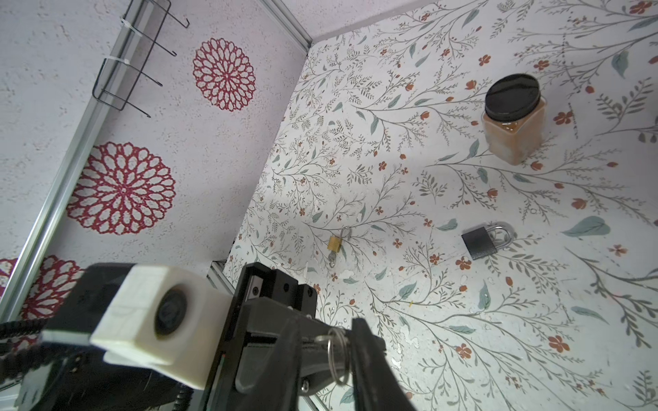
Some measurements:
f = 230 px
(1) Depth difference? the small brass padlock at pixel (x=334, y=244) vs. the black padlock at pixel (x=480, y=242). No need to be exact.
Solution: 14 centimetres
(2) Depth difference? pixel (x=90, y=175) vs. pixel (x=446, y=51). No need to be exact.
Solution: 9 centimetres
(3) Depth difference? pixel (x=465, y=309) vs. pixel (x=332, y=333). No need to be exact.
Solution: 16 centimetres
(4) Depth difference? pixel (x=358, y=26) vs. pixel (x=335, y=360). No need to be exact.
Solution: 48 centimetres
